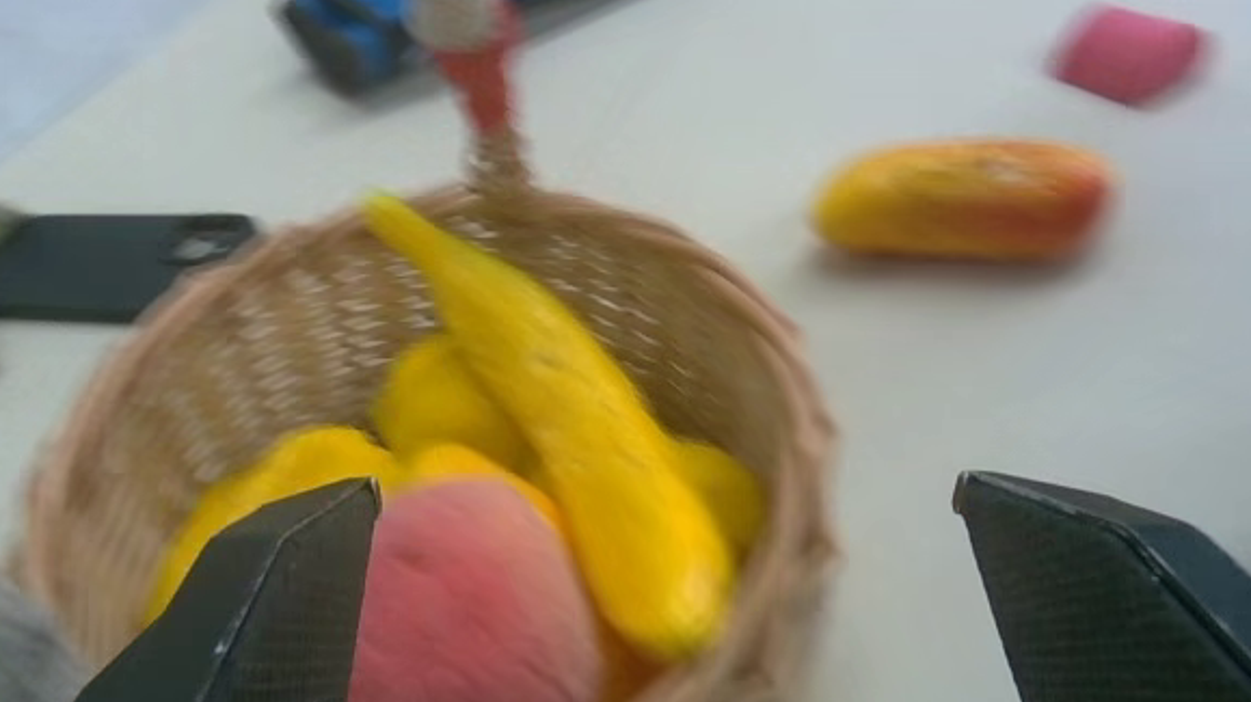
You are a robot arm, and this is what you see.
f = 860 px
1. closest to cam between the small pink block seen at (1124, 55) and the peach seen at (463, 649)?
The peach.
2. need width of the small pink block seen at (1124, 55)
Roughly 6.7 cm.
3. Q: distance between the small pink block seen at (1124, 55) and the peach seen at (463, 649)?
Roughly 47.8 cm.
